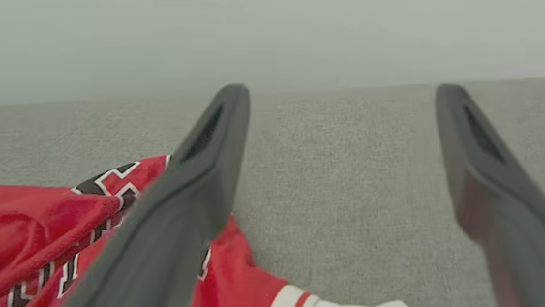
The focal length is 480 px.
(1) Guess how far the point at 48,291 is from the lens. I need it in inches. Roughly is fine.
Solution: About 11 in.
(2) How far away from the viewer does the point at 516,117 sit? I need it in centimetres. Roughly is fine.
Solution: About 39 cm.
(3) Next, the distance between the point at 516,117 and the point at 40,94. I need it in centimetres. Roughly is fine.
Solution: About 67 cm.
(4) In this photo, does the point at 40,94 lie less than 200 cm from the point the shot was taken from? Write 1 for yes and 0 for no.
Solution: 1
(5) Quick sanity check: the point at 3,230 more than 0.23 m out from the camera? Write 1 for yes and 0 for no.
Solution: 1
